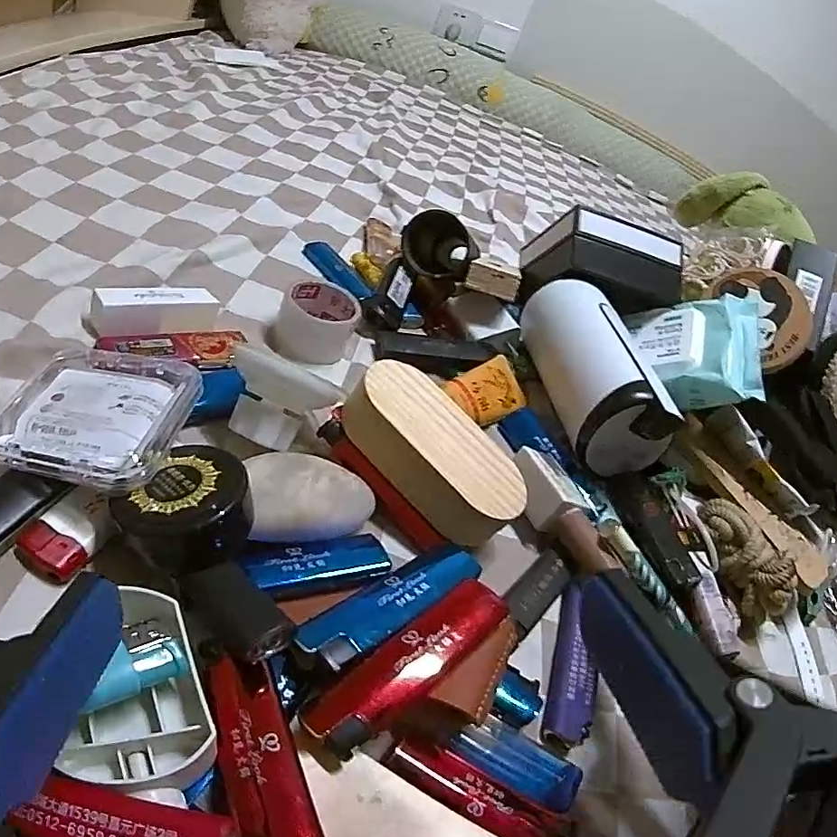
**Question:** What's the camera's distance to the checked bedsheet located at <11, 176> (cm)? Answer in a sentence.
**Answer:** The range from the camera to the checked bedsheet located at <11, 176> is 31.3 centimeters.

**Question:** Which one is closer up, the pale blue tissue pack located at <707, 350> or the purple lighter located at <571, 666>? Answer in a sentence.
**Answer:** Between the pale blue tissue pack located at <707, 350> and the purple lighter located at <571, 666>, the one more in the foreground is the purple lighter.

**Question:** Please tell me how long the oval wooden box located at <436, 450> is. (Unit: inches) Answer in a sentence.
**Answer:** Taking its longest dimension, the oval wooden box located at <436, 450> measures about 3.4 inches.

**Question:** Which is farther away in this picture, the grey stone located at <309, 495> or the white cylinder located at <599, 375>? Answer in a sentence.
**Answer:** Between the grey stone located at <309, 495> and the white cylinder located at <599, 375>, the object deeper in the scene is the white cylinder.

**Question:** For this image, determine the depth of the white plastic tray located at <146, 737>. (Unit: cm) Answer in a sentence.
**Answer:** The range from the camera to the white plastic tray located at <146, 737> is 11.8 centimeters.

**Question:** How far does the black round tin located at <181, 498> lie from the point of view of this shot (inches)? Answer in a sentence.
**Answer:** The distance between the lens and the black round tin located at <181, 498> is 6.7 inches.

